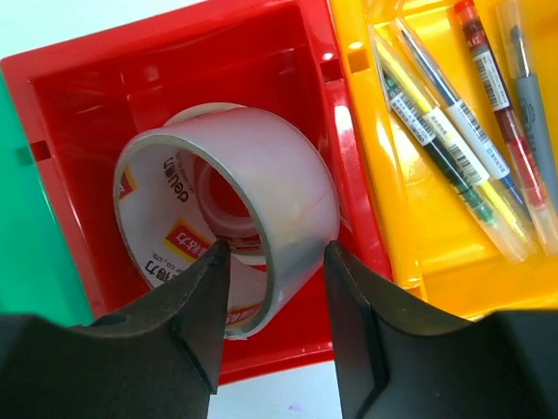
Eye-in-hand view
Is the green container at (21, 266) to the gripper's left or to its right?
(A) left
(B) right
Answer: A
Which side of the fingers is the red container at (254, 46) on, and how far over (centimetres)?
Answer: 1.0 cm to the left
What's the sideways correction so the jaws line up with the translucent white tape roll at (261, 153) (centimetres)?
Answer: 0.5 cm to the left
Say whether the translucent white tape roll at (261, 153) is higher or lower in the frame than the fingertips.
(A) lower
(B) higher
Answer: B
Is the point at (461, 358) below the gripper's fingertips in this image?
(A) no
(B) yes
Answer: B
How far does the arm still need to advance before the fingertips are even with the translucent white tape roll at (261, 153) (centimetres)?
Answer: 1.3 cm
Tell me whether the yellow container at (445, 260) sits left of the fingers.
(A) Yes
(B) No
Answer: B
